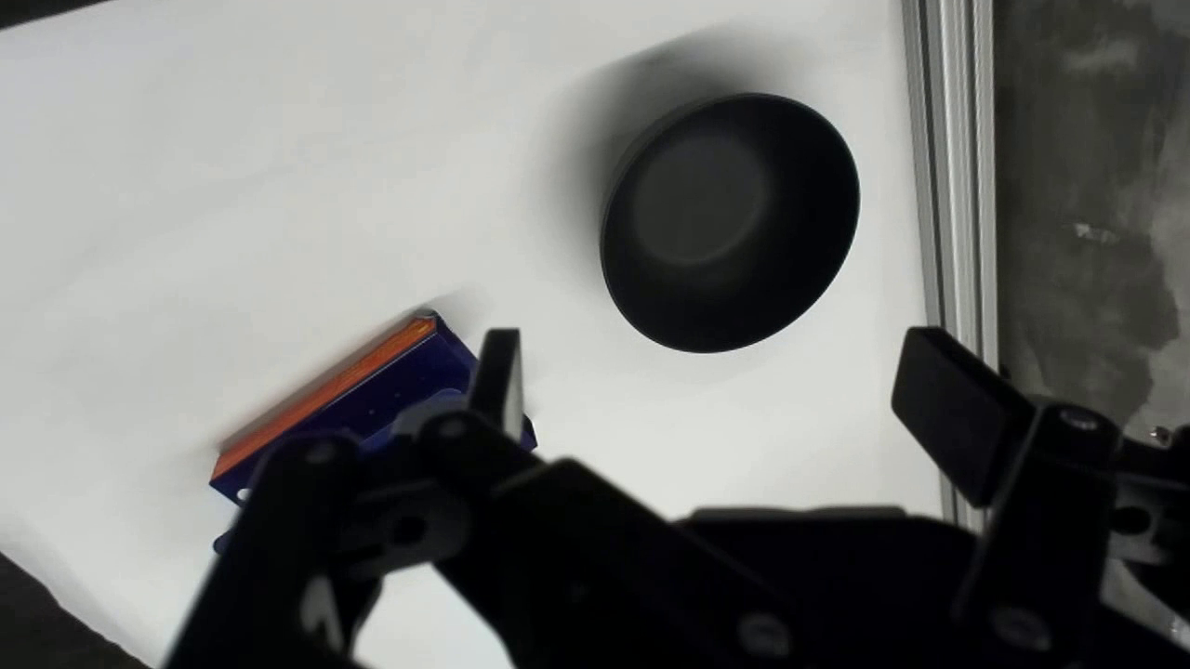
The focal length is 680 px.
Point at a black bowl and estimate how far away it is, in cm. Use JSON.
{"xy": [729, 223], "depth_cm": 45.7}
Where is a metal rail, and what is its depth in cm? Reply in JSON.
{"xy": [963, 232], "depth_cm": 47.2}
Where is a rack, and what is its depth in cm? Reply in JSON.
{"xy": [409, 373], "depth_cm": 43.3}
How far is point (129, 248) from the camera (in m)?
0.396
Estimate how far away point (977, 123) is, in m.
0.438
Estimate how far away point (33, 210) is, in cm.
37.7
